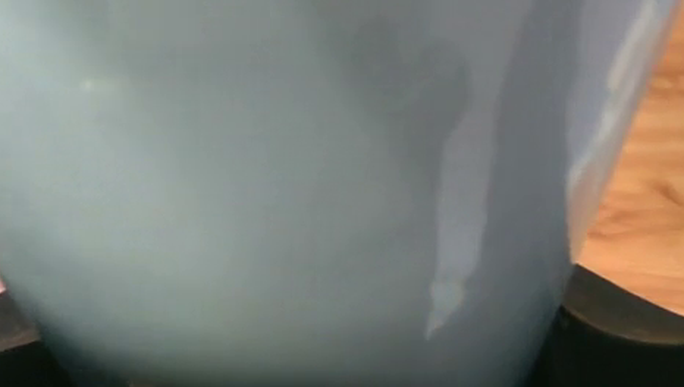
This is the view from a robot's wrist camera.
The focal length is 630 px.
the point at column 126, row 299 camera depth:
6.1 centimeters
distance camera to the point at column 671, row 298:
34.3 centimeters
depth to the point at column 38, row 220:
5.7 centimeters
viewer distance to the point at column 652, row 251:
34.2 centimeters
the point at column 237, row 329/the point at column 636, row 148 closer to camera:
The point at column 237, row 329
